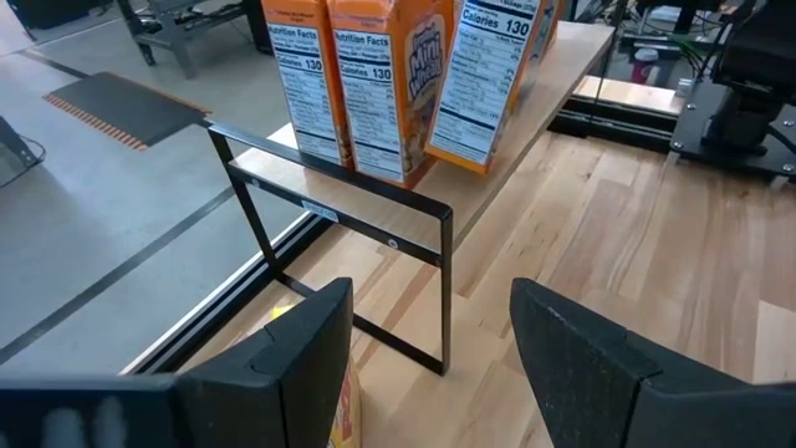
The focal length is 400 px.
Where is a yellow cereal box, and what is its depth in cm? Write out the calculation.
Location: (495, 47)
Endpoints: (446, 69), (517, 87)
Size in the image = √((517 − 446)² + (87 − 69)²) = 73 px
Actual size ≈ 4.0 cm
Distance from the camera = focal length × actual size / size in the image = 400 × 4.0 / 73 = 21.9 cm
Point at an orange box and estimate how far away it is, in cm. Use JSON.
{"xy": [300, 26], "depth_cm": 22.3}
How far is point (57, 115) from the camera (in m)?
2.75
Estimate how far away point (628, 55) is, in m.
2.06
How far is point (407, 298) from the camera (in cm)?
39.3
